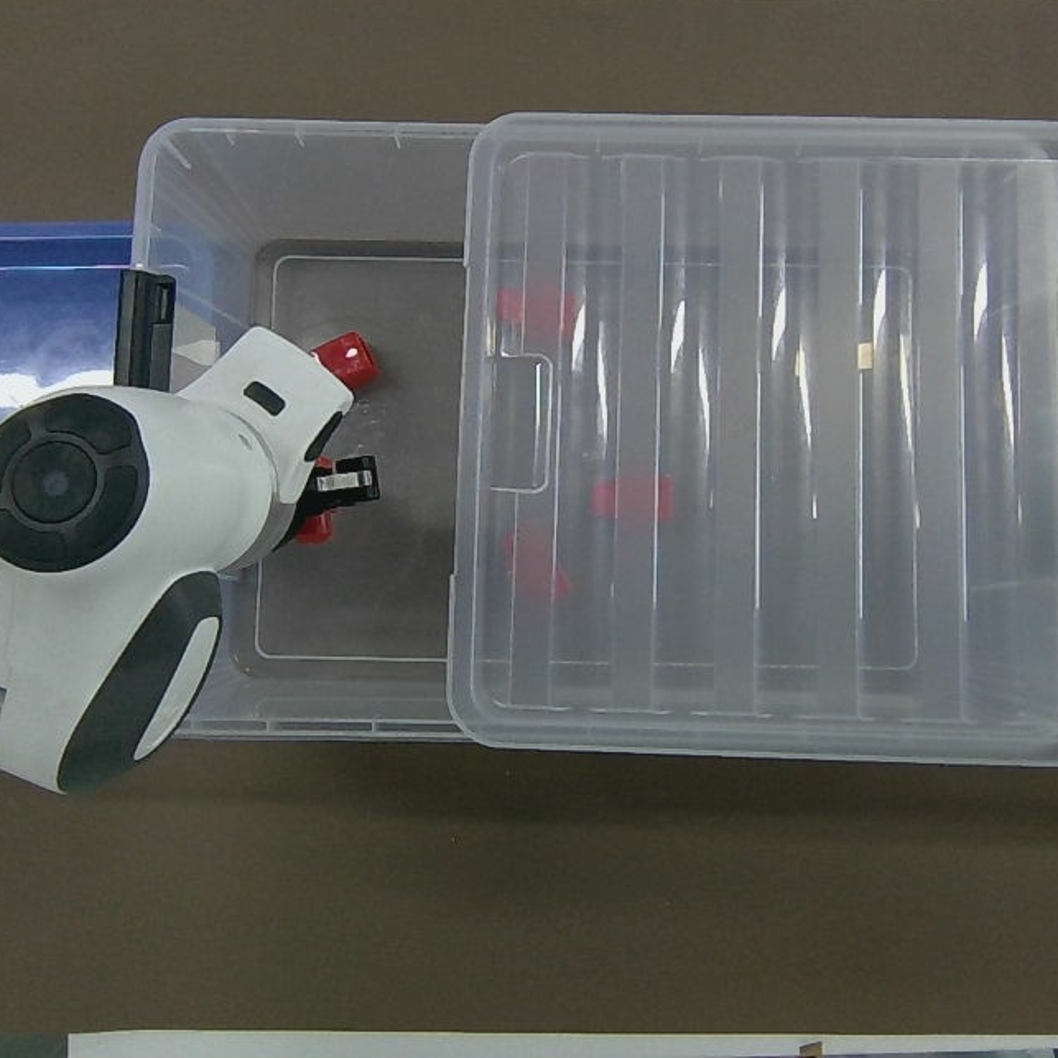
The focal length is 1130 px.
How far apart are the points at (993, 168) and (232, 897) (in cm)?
72.3
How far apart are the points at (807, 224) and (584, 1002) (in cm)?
56.6
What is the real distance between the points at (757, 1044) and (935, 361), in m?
0.503
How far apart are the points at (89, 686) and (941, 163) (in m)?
0.562
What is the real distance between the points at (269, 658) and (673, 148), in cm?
46.9
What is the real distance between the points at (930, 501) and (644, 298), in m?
0.212
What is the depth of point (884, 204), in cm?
69.4
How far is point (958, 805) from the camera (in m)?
0.829
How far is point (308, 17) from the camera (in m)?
0.893
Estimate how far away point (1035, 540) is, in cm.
67.6
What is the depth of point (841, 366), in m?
0.684
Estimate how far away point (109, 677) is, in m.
0.463
